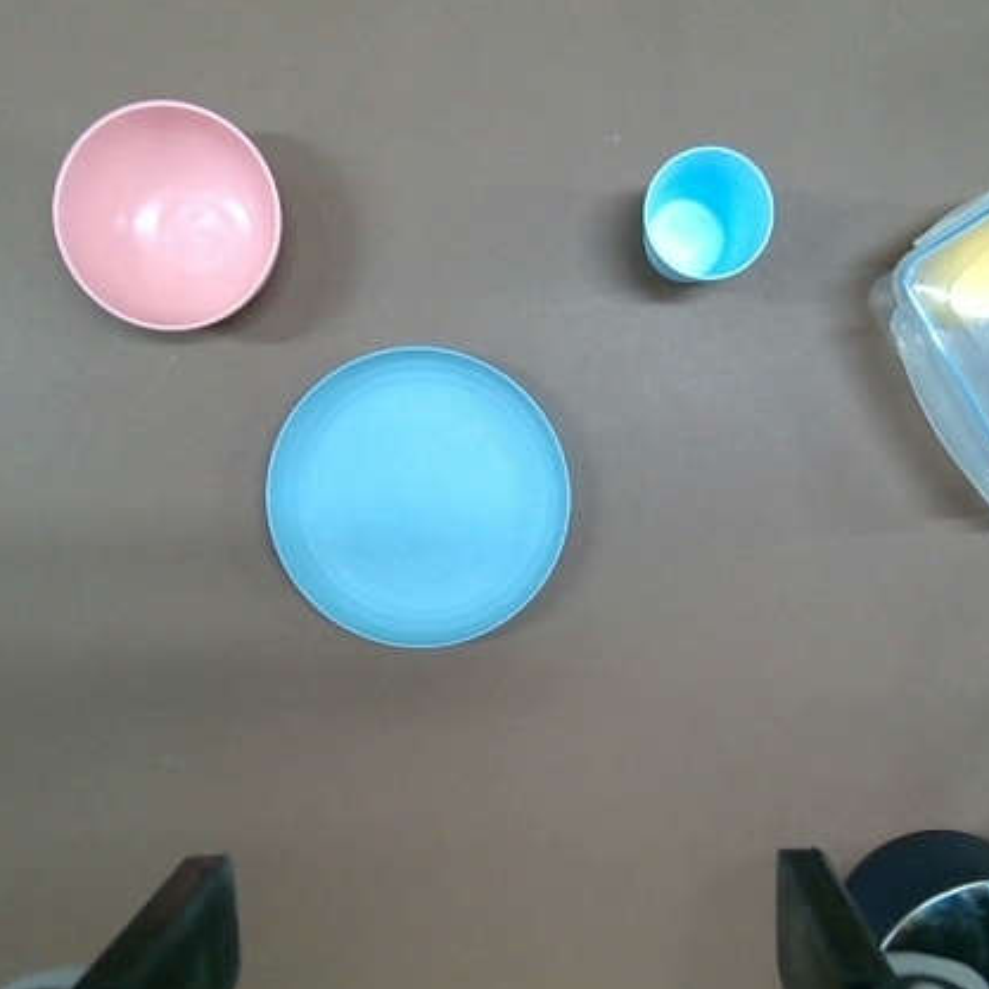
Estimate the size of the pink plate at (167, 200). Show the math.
True size: about 13.6 cm
Edge pixels: (89, 293), (245, 137)
Size in pixels = sqrt((245 - 89)^2 + (293 - 137)^2) = 221 px
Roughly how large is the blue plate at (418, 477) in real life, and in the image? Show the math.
True size: about 20.2 cm
Edge pixels: (311, 390), (524, 603)
Size in pixels = sqrt((524 - 311)^2 + (603 - 390)^2) = 301 px
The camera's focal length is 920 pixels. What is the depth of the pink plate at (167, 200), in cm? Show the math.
Depth = focal length * true size / size in pixels = 920 * 13.6 / 221 = 56.6 cm
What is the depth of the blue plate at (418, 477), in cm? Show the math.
Depth = focal length * true size / size in pixels = 920 * 20.2 / 301 = 61.7 cm
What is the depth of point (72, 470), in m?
0.618
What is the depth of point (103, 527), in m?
0.623
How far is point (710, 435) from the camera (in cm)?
63.2
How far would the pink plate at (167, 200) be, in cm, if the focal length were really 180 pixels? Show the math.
Depth = focal length * true size / size in pixels = 180 * 13.6 / 221 = 11.1 cm
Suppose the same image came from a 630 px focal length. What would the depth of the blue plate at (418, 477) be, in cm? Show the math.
Depth = focal length * true size / size in pixels = 630 * 20.2 / 301 = 42.3 cm
